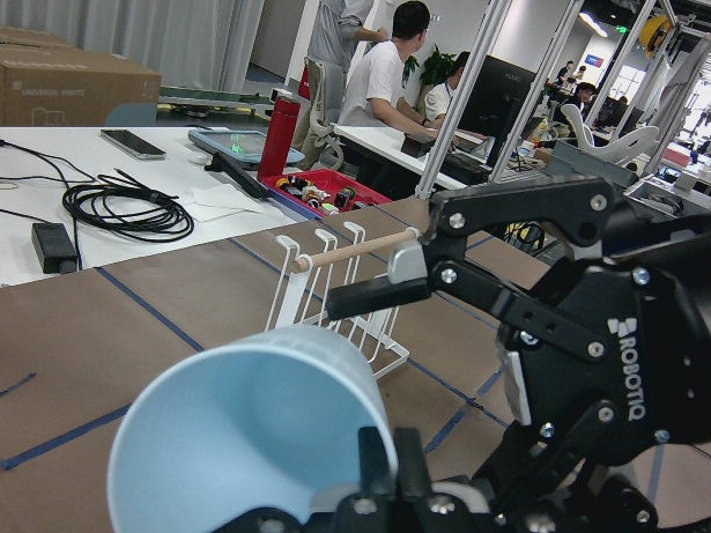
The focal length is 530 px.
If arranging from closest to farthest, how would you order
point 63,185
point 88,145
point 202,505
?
1. point 202,505
2. point 63,185
3. point 88,145

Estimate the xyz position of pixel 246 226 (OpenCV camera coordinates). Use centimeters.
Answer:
(-23.1, -8.6, 113.8)

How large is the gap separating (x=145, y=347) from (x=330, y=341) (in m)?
0.48

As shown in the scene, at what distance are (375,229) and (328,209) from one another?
0.17m

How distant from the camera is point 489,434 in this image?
673 millimetres

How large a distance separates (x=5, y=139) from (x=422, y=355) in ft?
3.23

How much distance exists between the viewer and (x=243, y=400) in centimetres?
20.0

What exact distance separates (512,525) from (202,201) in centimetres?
113.4

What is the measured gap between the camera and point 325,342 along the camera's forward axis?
0.18 m

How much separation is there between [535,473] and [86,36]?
13.020 feet

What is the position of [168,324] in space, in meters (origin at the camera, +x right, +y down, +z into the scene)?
(-0.229, 0.071, 0.655)

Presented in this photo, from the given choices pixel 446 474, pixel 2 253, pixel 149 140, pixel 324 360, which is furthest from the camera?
pixel 149 140

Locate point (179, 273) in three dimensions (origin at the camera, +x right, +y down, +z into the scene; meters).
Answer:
(-0.249, 0.010, 0.759)

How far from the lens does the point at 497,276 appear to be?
7.37 inches

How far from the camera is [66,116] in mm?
2671

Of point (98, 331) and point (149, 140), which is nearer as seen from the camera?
point (98, 331)

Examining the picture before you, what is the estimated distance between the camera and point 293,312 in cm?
54.0

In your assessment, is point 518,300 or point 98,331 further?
point 98,331

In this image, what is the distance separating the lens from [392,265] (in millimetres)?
185

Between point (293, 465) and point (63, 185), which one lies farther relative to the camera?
point (63, 185)

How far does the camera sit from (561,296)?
0.19 m

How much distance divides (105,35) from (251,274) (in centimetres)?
341.9

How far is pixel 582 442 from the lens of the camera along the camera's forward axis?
0.625 feet
